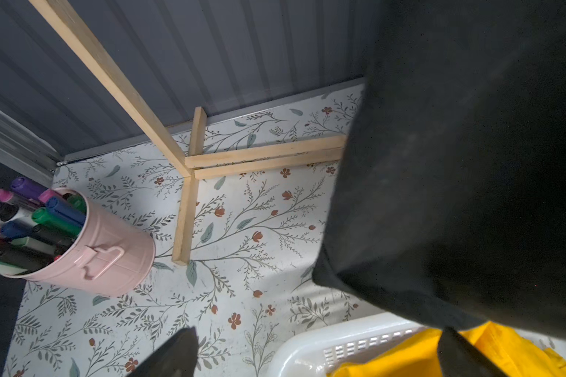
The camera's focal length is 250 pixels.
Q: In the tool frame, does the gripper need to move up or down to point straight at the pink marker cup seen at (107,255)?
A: down
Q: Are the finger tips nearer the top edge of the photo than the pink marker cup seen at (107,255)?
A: no
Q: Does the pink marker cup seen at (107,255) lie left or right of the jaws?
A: left
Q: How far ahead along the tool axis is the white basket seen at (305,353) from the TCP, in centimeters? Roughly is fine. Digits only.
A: 6
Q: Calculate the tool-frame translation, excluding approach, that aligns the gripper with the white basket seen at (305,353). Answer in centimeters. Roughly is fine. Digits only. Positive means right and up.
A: [-1, -11]
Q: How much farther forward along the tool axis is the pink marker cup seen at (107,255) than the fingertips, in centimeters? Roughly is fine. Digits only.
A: 16
